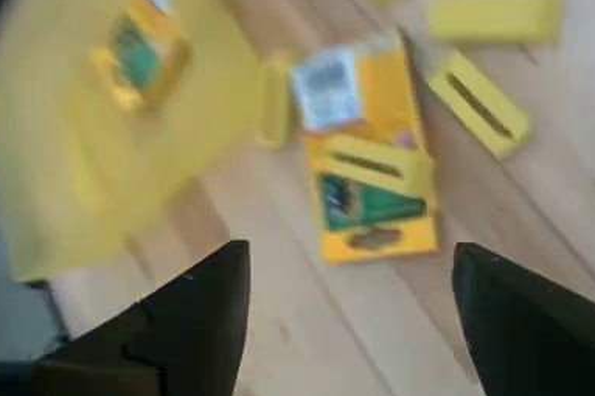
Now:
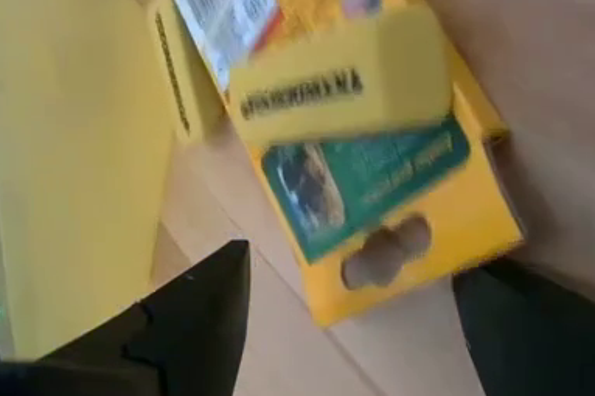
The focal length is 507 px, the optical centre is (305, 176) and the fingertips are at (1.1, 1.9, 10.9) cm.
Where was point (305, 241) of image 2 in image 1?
[331, 221]
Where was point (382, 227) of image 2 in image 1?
[379, 228]
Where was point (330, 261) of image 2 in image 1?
[343, 235]
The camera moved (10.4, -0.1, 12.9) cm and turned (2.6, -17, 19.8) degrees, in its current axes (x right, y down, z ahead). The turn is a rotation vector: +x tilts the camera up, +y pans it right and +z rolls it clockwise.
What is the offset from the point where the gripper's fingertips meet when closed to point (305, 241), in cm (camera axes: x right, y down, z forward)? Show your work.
Same point in image 1: (331, 221)
Lens distortion: small
Without the rotation = (331, 221) rotated by (-2.6, 17, -19.8) degrees = (506, 208)
Disparity in x = 506 − 305 = 201 px
Pixels from centre = 506 − 305 = 201 px
Depth = (focal length × move right − pixels from centre × move ahead) / disparity = (507 × 10.4 − 201 × 12.9) / 201 = (5272.8 − 2592.9) / 201 = 2679.9 / 201 = 13.3 cm
Right of the camera = (x − centre x) × depth / focal length = (305 − 305) × 13.3 / 507 = 0.0 cm
Down from the camera = (y − centre y) × depth / focal length = (241 − 176) × 13.3 / 507 = 1.7 cm
Offset = (right, down, depth) − fingertips = (0.0, 1.7, 13.3) − (1.1, 1.9, 10.9) = (-1.1, -0.2, 2.4) cm
Between the fingers? no
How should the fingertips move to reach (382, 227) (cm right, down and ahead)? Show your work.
Same point in image 1: (379, 228)
Lens distortion: small
Without the rotation = (379, 228) rotated by (-2.6, 17, -19.8) degrees = (562, 199)
Disparity in x = 562 − 382 = 180 px
Pixels from centre = 562 − 305 = 257 px
Depth = (focal length × move right − pixels from centre × move ahead) / disparity = (507 × 10.4 − 257 × 12.9) / 180 = (5272.8 − 3315.3) / 180 = 1957.5 / 180 = 10.9 cm
Right of the camera = (x − centre x) × depth / focal length = (382 − 305) × 10.9 / 507 = 1.7 cm
Down from the camera = (y − centre y) × depth / focal length = (227 − 176) × 10.9 / 507 = 1.1 cm
Offset = (right, down, depth) − fingertips = (1.7, 1.1, 10.9) − (1.1, 1.9, 10.9) = (0.6, -0.8, 0.0) cm
Between the fingers? yes
